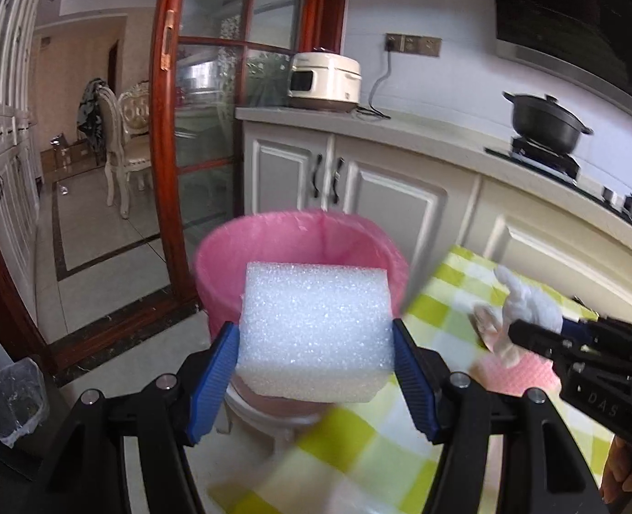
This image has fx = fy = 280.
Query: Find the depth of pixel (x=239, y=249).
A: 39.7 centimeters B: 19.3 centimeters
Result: A
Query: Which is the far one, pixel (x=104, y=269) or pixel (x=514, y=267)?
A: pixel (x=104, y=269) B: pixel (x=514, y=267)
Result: A
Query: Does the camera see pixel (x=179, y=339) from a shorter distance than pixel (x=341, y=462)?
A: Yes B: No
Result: B
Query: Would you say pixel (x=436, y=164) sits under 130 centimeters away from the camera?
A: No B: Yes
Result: B
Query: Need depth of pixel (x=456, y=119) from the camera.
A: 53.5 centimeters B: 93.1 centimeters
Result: B
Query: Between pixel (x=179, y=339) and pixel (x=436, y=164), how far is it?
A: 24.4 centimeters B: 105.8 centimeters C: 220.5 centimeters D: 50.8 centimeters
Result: B
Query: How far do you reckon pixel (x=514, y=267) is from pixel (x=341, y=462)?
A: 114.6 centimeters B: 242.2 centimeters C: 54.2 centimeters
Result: C
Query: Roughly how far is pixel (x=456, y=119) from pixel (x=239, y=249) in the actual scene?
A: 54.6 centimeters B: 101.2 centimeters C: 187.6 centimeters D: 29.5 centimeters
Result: B
